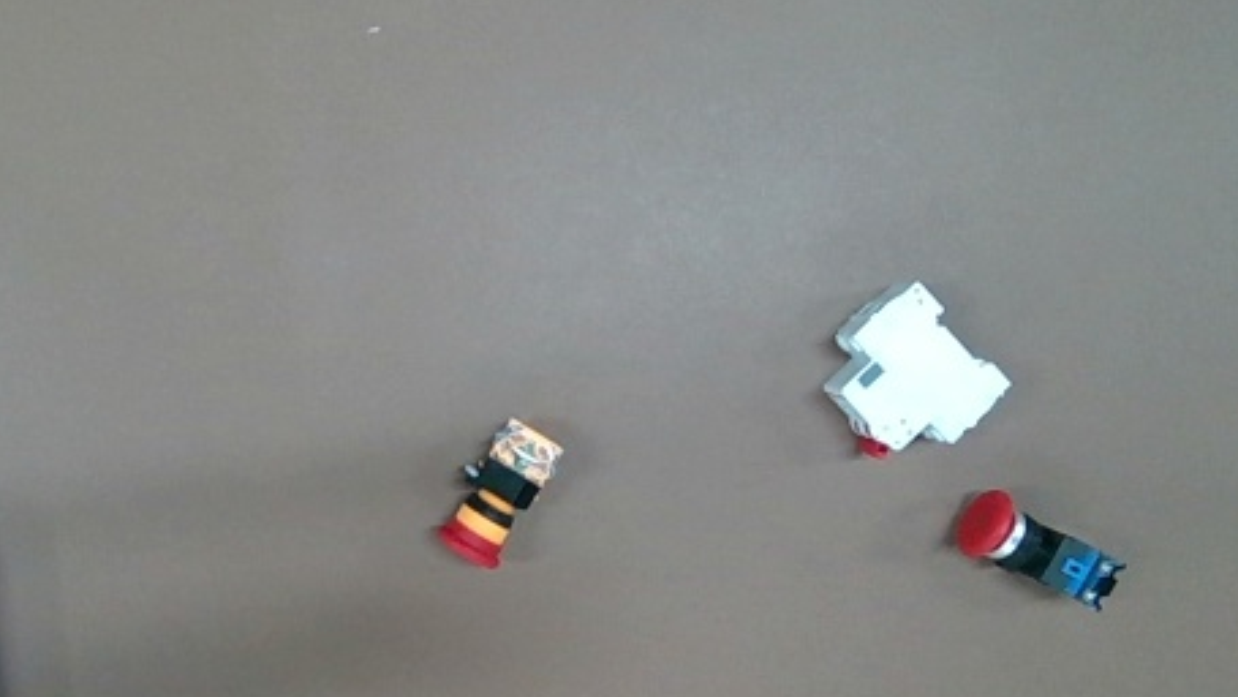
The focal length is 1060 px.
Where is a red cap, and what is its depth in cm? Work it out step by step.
Location: (989, 518)
Endpoints: (961, 547), (1011, 497)
Span in the image = sqrt((1011 - 961)**2 + (547 - 497)**2) = 71 px
True span ~ 3.6 cm
Distance = focal length * true span / span in the image = 1060 * 3.6 / 71 = 53.7 cm
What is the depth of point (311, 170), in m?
0.563
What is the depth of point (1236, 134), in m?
0.549
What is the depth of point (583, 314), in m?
0.569
